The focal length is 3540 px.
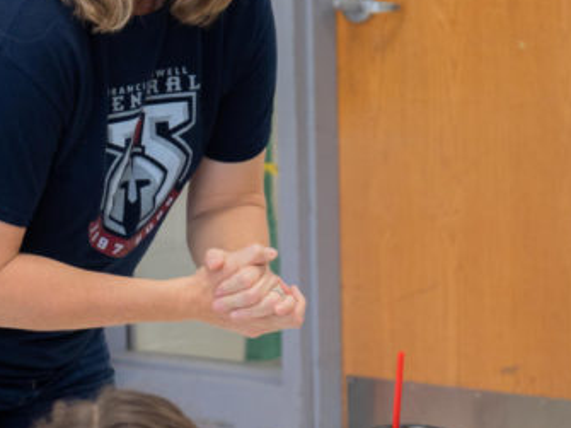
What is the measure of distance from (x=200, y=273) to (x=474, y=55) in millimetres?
3722

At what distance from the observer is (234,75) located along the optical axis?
3.85 metres

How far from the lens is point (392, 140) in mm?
7379

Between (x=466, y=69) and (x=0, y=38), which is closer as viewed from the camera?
(x=0, y=38)

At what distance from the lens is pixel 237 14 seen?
382cm

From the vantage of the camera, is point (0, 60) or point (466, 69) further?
point (466, 69)

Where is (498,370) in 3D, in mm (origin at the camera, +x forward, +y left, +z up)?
(7282, -438, -323)

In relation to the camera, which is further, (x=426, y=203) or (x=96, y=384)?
(x=426, y=203)

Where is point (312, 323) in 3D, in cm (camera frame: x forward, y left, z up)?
(752, -6, -23)

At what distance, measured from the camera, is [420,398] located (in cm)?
749

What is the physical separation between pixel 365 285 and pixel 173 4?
12.7 ft

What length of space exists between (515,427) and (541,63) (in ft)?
2.58

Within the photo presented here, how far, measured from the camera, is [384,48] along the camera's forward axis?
734 cm

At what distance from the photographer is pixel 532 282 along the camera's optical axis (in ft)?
23.5

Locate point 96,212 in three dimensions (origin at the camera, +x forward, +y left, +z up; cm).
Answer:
(364, 19, 0)

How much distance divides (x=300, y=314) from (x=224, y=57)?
1.29 ft

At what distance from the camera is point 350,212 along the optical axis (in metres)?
7.53

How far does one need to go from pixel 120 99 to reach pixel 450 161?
368cm

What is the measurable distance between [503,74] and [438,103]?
20cm

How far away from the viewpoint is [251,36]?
386 cm

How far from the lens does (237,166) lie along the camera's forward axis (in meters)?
3.95
